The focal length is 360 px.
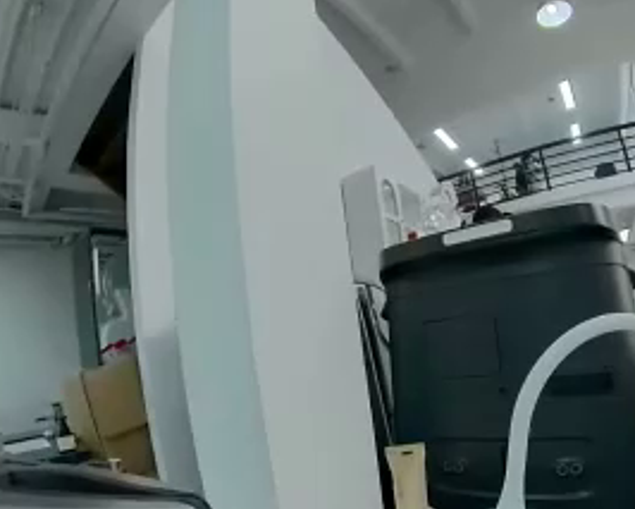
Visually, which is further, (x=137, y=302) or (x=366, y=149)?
(x=366, y=149)

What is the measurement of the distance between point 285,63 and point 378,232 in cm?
148.8

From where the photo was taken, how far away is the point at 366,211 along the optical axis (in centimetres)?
213.4

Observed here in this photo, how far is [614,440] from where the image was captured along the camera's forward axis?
0.46 meters

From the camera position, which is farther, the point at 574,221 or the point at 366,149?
the point at 366,149

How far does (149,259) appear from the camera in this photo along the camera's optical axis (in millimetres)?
1304

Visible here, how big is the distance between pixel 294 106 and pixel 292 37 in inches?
6.86

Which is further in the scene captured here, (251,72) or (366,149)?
(366,149)

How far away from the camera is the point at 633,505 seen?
41.4 cm

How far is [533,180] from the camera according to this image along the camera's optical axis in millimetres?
5168

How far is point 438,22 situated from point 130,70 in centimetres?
471.7

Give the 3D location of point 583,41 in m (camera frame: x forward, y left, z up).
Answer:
(4.303, -3.711, 3.318)

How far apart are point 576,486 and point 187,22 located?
1.16 meters

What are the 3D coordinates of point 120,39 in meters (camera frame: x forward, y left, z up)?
(1.566, 0.924, 1.044)

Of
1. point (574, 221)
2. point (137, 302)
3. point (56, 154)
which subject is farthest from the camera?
point (56, 154)

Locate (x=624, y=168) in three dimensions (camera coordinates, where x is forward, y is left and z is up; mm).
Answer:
(4303, -4386, 1487)

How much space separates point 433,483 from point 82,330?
2.25 m

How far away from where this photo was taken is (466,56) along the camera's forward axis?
5.08 m

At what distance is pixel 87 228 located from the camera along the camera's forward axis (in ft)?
6.71

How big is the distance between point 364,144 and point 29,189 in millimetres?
2618

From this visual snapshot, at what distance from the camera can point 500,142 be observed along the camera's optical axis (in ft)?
18.69

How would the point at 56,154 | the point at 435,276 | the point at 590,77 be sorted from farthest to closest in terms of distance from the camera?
1. the point at 590,77
2. the point at 56,154
3. the point at 435,276

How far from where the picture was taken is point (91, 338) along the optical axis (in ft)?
6.25
